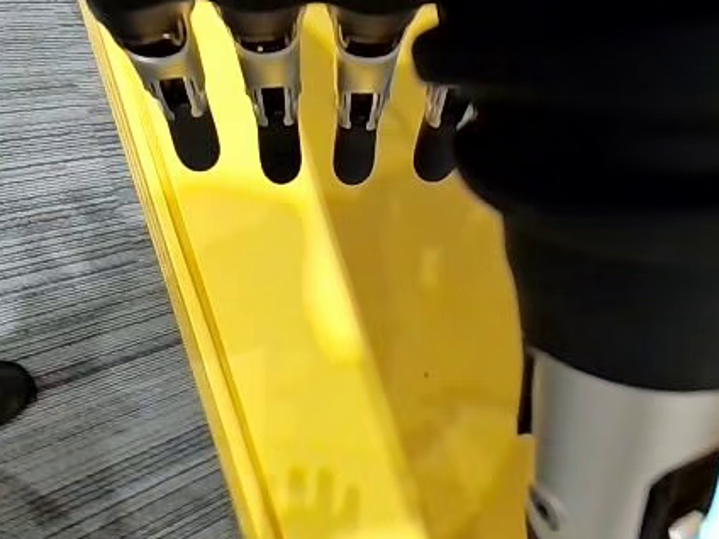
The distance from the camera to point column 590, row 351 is 0.072 m.
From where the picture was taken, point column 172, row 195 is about 0.403 m away.
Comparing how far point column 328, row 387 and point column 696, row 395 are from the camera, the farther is point column 328, row 387.
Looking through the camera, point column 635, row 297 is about 0.065 m away.
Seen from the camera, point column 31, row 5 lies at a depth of 0.584 m.
